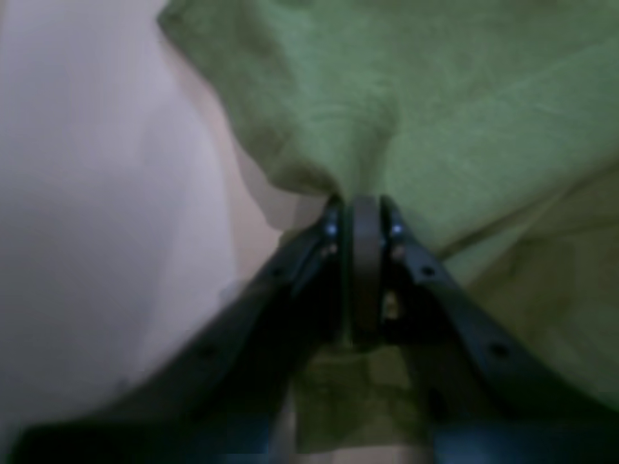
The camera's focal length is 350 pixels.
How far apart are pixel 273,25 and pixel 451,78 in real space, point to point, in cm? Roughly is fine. 7
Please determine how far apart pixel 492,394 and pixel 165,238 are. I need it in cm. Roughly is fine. 17
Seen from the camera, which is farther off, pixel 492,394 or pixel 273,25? pixel 273,25
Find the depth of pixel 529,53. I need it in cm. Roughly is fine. 13
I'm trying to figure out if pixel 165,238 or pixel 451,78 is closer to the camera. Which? pixel 451,78
